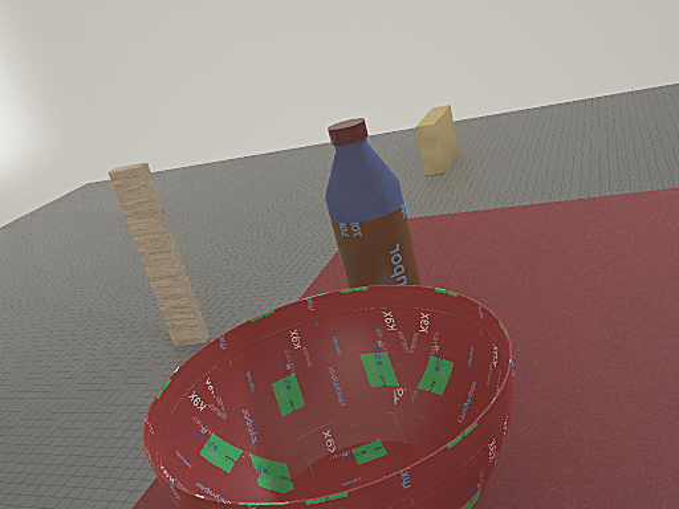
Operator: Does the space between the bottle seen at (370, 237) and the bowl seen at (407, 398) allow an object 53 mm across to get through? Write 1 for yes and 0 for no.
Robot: 1
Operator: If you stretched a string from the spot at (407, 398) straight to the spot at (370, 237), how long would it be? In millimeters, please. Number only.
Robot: 147
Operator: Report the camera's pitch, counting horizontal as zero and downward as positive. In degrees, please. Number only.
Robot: 21
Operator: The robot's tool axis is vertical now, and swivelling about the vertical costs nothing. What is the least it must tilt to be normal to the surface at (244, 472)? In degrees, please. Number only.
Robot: 53
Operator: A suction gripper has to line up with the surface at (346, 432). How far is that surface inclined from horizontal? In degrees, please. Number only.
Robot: 48
